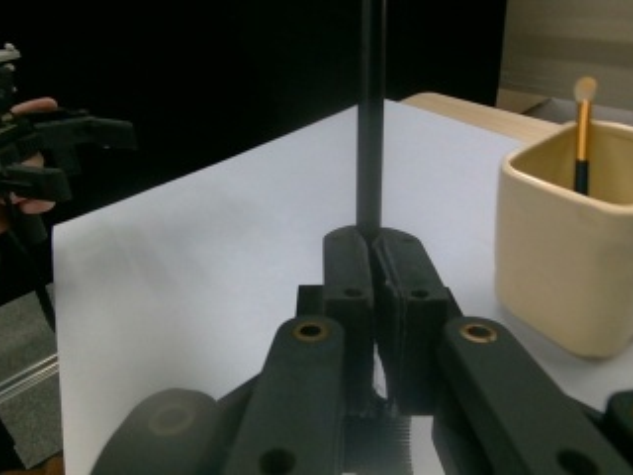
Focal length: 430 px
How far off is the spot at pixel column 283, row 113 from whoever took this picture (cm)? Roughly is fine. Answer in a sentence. The distance from the camera to the spot at pixel column 283, row 113 is 113 cm.
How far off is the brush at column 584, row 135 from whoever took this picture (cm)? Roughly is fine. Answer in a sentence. The distance from the camera to the brush at column 584, row 135 is 25 cm.
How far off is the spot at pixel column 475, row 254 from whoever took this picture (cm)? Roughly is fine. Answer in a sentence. The distance from the camera to the spot at pixel column 475, row 254 is 34 cm.
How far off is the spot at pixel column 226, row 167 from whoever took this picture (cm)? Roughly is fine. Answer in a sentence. The distance from the camera to the spot at pixel column 226, row 167 is 58 cm.
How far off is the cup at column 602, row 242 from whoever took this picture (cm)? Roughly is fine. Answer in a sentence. The distance from the camera to the cup at column 602, row 242 is 20 cm.
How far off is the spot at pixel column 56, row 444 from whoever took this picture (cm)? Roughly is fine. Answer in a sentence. The distance from the camera to the spot at pixel column 56, row 444 is 110 cm.
